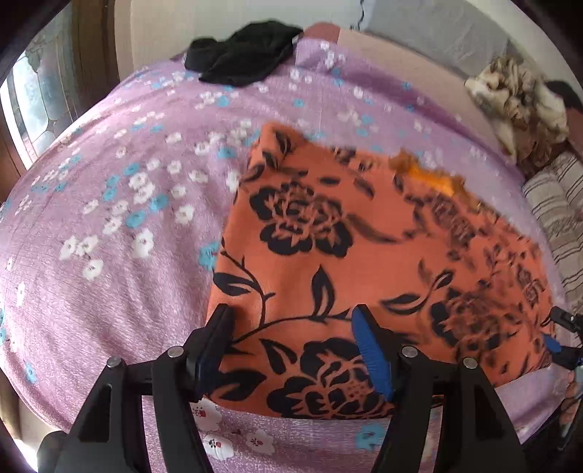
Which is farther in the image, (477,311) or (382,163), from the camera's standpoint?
(382,163)

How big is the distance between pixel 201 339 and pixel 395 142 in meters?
0.411

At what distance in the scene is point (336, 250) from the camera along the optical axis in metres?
0.155

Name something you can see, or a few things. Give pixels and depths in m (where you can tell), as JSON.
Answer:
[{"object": "black garment", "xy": [244, 55]}, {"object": "orange floral garment", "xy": [364, 262], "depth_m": 0.154}, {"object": "striped pillow", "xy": [561, 204]}, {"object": "purple flowered bedspread", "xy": [109, 218], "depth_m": 0.162}, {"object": "crumpled brown-and-cream cloth", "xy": [521, 98]}]

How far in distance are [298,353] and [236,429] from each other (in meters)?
0.065

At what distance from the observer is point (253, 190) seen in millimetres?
170

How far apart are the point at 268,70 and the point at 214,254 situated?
0.486 m

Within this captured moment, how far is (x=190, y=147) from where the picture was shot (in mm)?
237

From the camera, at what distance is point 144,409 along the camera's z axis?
0.090 metres

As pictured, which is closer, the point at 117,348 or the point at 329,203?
the point at 117,348

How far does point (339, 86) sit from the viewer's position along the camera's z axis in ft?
1.367

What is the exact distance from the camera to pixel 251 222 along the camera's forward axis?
0.156 metres

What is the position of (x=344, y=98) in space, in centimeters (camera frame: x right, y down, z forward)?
(12.0, -33.5, 40.2)

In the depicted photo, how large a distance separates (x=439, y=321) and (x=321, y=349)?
0.088m

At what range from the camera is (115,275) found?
0.134m

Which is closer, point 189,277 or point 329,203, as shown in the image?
point 189,277

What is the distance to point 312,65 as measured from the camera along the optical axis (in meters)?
0.414

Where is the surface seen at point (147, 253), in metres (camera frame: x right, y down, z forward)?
(-0.113, 0.003, 0.151)
